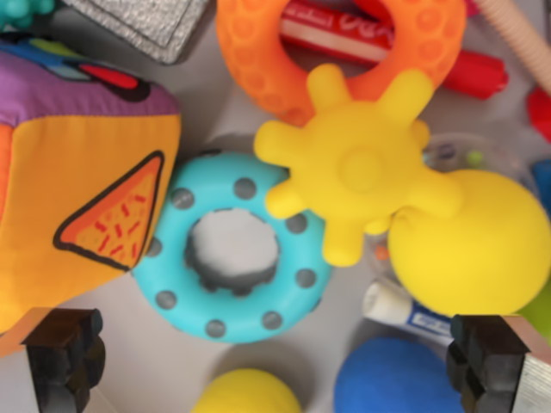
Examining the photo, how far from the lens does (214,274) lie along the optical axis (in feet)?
0.754

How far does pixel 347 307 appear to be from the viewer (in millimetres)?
234

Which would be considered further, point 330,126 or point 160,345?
point 160,345

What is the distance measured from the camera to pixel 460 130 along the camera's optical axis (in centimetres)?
21.2

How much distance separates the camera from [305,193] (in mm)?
165

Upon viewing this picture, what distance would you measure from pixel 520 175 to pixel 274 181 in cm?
10.6

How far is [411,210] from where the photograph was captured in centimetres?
17.4

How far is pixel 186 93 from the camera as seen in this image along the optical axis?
0.200 m

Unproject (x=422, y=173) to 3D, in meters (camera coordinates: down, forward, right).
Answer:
(-0.011, 0.160, 0.043)

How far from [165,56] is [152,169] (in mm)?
42

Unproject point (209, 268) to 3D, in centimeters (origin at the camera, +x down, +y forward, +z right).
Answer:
(3.0, 22.9, -3.9)

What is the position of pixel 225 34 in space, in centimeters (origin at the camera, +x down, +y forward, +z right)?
(-5.9, 16.6, -2.3)

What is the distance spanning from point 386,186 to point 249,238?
0.302 ft

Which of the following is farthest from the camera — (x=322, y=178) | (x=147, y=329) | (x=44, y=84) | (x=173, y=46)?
(x=147, y=329)

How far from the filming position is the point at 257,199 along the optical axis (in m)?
0.193

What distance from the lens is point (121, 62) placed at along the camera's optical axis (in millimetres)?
192

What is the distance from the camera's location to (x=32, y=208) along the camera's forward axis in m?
0.128

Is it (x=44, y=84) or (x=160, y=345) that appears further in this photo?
(x=160, y=345)

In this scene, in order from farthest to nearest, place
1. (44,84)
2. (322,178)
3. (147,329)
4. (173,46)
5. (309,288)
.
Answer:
(147,329), (309,288), (173,46), (322,178), (44,84)

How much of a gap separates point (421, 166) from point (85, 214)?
10.9 centimetres

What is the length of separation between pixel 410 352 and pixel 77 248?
0.472 feet

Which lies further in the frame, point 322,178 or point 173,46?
point 173,46

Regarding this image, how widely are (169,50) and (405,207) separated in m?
0.104
